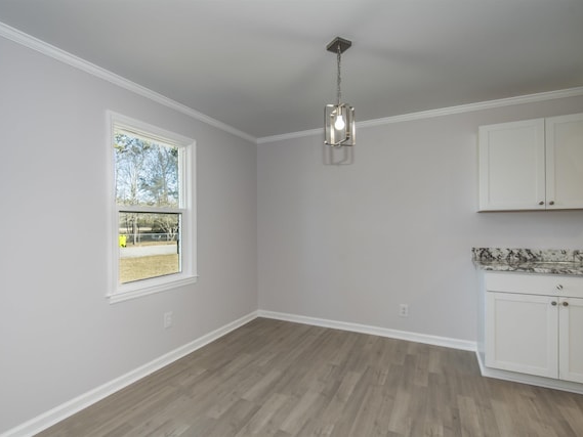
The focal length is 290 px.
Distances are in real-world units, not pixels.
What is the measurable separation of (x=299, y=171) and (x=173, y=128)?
1645 mm

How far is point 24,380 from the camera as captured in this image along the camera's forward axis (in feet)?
5.96

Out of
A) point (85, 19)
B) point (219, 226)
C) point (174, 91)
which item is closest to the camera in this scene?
point (85, 19)

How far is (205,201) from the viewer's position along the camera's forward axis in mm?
3247

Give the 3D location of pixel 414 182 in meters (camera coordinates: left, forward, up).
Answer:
(-1.37, 3.27, 0.40)

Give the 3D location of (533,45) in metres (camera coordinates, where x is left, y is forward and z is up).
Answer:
(-1.63, 1.98, 1.17)

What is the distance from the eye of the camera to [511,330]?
2.40m

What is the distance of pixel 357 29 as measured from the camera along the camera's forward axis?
5.95 feet

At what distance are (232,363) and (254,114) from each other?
2573 millimetres

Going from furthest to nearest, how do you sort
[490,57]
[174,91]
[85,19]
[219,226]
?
[219,226], [174,91], [490,57], [85,19]

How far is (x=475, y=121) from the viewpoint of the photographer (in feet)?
9.88

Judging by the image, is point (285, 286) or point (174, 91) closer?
point (174, 91)

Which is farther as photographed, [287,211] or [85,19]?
[287,211]

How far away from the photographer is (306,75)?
2.38 meters

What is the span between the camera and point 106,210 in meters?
2.29

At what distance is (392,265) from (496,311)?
3.56 feet

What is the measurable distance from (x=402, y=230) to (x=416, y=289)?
2.17 feet

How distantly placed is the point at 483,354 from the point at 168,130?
3.53m

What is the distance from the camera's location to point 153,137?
8.92ft

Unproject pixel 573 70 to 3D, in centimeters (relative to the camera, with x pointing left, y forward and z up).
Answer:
(-221, 231, 117)

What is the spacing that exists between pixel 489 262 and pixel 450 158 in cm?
113

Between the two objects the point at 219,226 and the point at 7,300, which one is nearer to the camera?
the point at 7,300

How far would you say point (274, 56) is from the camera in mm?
2120
